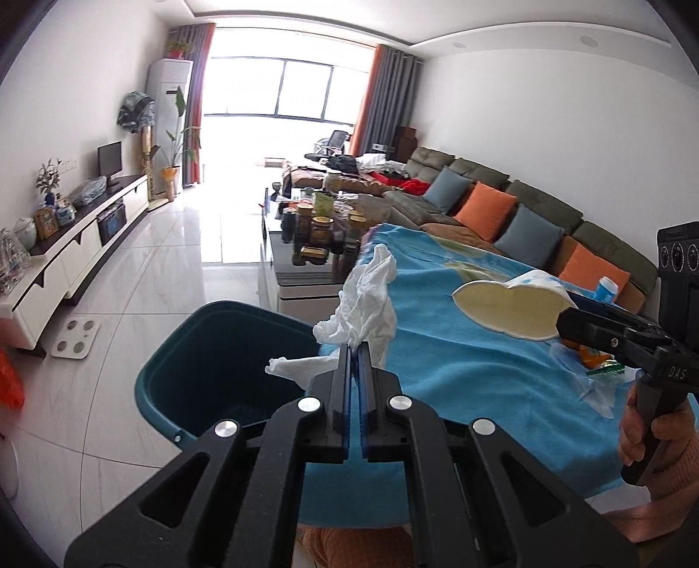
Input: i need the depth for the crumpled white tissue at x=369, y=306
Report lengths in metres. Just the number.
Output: 0.14
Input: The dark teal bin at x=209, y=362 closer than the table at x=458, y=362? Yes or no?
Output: no
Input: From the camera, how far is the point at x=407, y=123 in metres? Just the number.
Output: 3.55
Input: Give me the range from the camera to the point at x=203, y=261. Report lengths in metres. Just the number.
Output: 1.63
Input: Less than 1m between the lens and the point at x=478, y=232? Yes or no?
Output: no
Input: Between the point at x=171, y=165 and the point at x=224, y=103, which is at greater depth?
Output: point at x=224, y=103
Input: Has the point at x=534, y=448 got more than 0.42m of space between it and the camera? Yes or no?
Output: no
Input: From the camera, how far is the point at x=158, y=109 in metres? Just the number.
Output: 1.93
